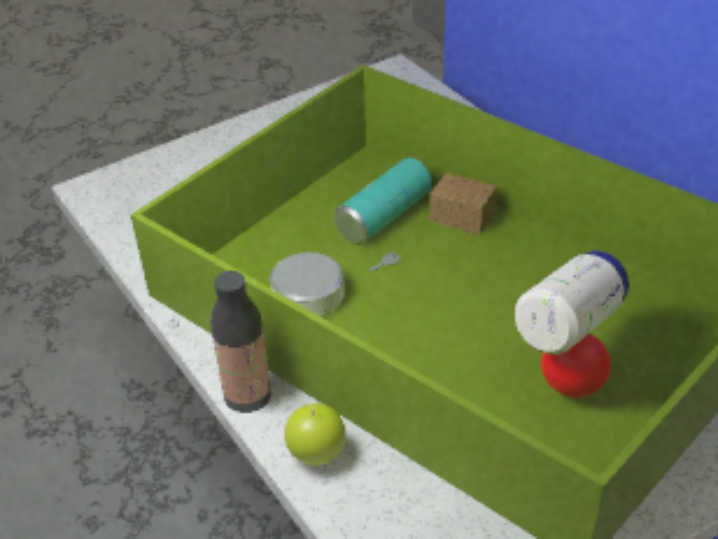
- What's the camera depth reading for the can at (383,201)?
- 1.29 meters.
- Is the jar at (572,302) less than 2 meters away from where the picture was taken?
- Yes.
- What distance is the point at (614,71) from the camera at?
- 1.41 meters.
